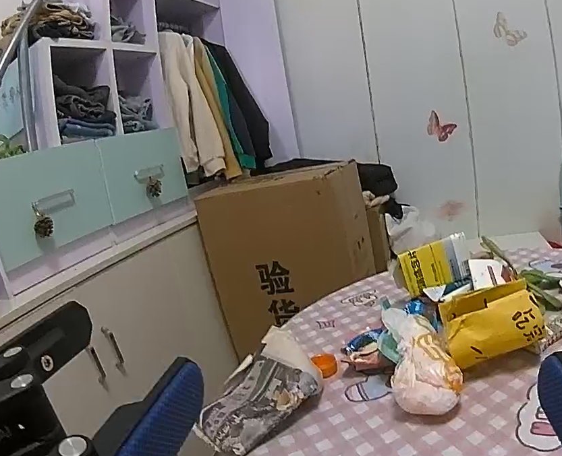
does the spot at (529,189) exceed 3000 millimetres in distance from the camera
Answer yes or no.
No
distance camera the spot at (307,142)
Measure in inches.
That's 71.0 inches.
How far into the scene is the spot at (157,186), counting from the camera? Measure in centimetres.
The spot at (157,186) sits about 123.5 centimetres away.
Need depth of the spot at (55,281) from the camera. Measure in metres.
0.838 metres, roughly.
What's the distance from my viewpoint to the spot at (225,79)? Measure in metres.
Estimated at 1.504 metres.
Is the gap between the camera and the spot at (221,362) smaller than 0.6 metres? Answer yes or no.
No
